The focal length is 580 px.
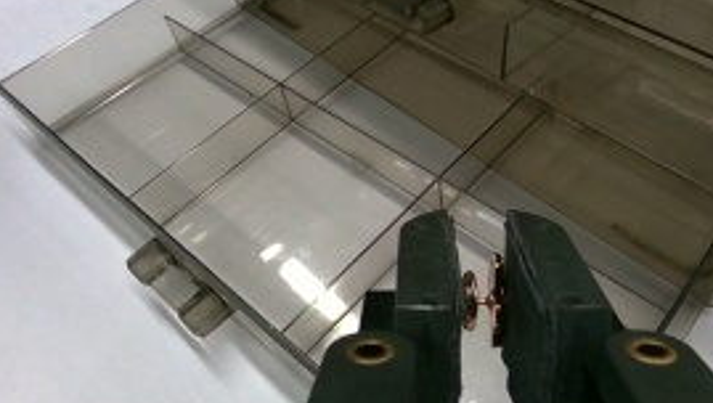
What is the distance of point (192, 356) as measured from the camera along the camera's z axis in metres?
0.17

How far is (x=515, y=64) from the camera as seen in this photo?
0.16 meters

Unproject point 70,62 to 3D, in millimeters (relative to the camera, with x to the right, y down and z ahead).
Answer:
(-106, -52, 232)

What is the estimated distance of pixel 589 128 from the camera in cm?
15.6

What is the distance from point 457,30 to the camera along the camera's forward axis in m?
0.17

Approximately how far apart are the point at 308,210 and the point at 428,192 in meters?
0.04

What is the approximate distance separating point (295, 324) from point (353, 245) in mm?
31

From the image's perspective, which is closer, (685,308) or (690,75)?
(690,75)

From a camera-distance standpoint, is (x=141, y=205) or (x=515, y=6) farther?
(x=141, y=205)

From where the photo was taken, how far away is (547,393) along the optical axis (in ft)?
0.22

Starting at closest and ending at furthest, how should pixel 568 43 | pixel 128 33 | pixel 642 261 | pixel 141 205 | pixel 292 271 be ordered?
pixel 568 43 → pixel 642 261 → pixel 292 271 → pixel 141 205 → pixel 128 33

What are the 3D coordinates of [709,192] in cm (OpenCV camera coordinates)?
(8.5, -0.2, 12.9)

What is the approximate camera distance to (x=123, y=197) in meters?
0.17

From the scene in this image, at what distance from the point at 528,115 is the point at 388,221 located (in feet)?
0.18

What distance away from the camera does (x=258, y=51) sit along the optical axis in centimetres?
25.4

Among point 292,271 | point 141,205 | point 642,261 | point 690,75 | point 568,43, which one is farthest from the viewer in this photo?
point 141,205

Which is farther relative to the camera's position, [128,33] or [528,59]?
[128,33]

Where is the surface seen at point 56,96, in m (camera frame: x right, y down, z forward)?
(-0.113, -0.040, 0.236)

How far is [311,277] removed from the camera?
0.585ft

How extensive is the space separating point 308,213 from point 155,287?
0.05 meters

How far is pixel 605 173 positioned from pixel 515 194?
1.39 inches

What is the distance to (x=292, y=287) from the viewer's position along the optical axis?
177 mm
